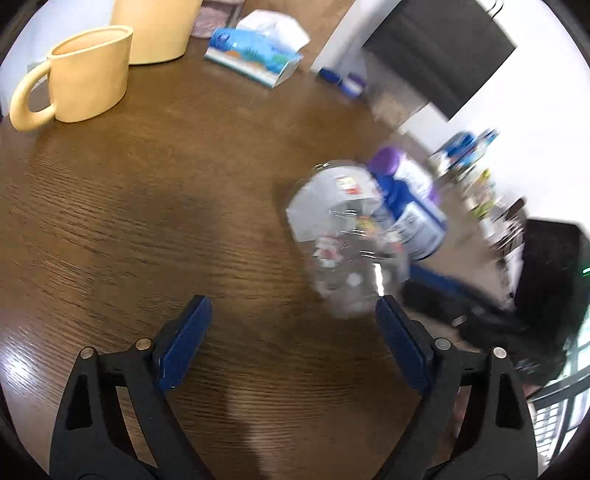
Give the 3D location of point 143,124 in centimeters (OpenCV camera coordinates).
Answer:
(-12.4, -9.3, 14.1)

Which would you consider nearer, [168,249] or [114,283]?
[114,283]

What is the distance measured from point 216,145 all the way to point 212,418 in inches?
7.40

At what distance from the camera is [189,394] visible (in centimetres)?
8.2

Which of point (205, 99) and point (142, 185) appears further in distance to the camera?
point (205, 99)

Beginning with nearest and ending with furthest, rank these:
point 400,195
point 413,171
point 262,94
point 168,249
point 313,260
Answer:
point 168,249 < point 313,260 < point 400,195 < point 413,171 < point 262,94

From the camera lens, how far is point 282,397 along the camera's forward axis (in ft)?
0.338

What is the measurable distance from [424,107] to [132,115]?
0.704m

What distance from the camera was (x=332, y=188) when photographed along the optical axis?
12.9cm

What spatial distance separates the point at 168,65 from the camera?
0.196 m

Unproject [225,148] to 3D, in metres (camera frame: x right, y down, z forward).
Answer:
(-0.056, -0.073, 0.172)

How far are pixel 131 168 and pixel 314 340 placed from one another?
16.6cm

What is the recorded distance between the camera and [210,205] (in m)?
0.140

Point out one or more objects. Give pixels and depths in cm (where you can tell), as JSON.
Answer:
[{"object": "tissue box", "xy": [254, 55], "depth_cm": 25.1}, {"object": "yellow mug", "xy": [81, 78]}]

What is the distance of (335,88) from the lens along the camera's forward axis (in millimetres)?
430

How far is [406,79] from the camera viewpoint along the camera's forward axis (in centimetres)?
35.7

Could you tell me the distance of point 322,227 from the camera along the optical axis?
0.436 feet

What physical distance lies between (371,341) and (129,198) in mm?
192
